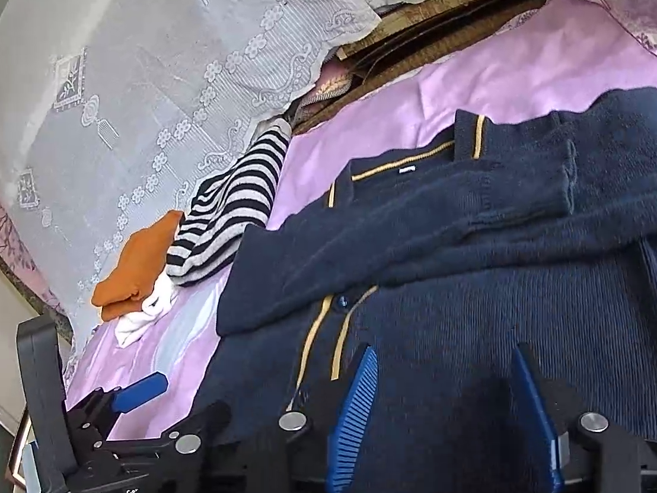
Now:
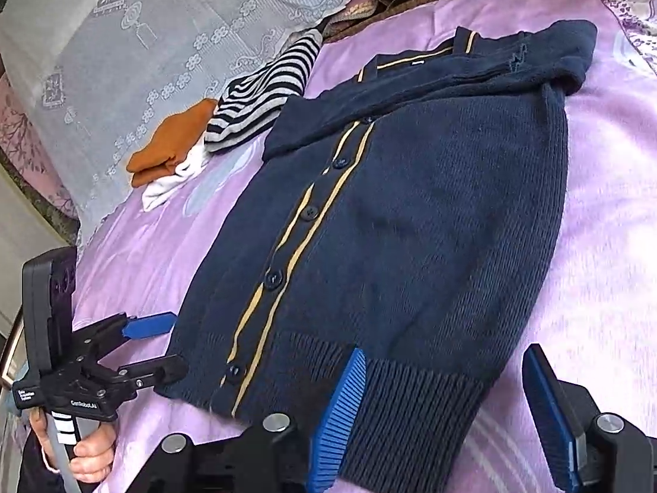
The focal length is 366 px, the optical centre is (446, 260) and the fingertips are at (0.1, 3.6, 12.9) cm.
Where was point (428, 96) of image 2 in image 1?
[432, 264]
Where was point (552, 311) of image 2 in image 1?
out of view
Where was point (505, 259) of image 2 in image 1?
out of view
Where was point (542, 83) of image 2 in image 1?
[635, 243]
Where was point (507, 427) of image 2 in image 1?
out of view
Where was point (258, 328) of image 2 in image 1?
out of view
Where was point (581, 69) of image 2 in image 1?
out of view
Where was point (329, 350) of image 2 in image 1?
out of view
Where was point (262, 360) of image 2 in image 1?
out of view
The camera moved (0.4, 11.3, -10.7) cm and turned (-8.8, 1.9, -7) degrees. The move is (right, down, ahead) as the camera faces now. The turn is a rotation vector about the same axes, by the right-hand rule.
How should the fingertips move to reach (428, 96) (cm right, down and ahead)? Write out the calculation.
Same point in image 1: (432, 264)
Lens distortion: too large to triangulate
Depth by eye ≈ 29.4 cm
Right of the camera ≈ -1.5 cm
Down from the camera ≈ -14.2 cm
Offset = (right, down, depth) - fingertips = (-1.5, -14.2, 29.4) - (0.1, 3.6, 12.9) = (-1.6, -17.8, 16.5) cm
Between the fingers? no
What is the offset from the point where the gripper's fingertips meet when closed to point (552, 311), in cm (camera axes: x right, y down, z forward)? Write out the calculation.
Same point in image 1: out of view, so can't triangulate
Depth by eye ≈ 14.4 cm
Right of the camera ≈ 4.4 cm
Down from the camera ≈ 2.1 cm
Offset = (right, down, depth) - fingertips = (4.4, 2.1, 14.4) - (0.1, 3.6, 12.9) = (4.3, -1.5, 1.5) cm
Between the fingers? no
